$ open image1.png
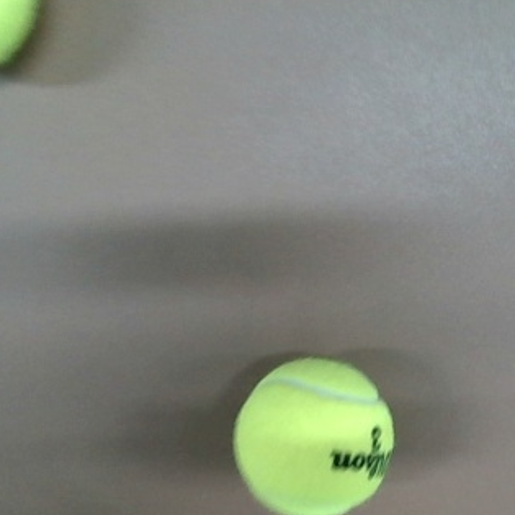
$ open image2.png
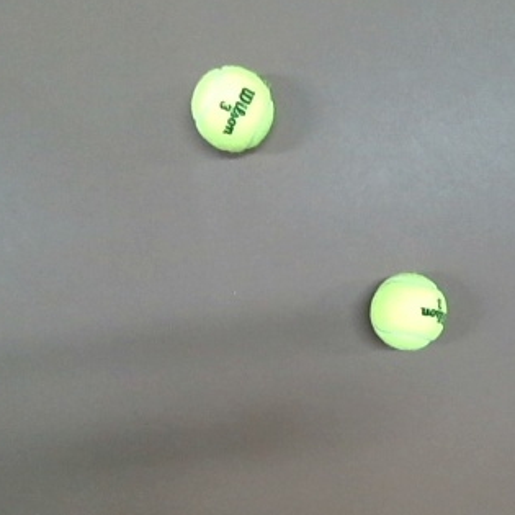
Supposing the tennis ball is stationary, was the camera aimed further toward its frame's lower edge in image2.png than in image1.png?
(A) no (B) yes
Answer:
(B)
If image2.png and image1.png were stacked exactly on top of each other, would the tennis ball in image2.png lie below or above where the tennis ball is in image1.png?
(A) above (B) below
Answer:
(A)
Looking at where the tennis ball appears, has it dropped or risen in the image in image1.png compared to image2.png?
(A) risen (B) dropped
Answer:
(B)
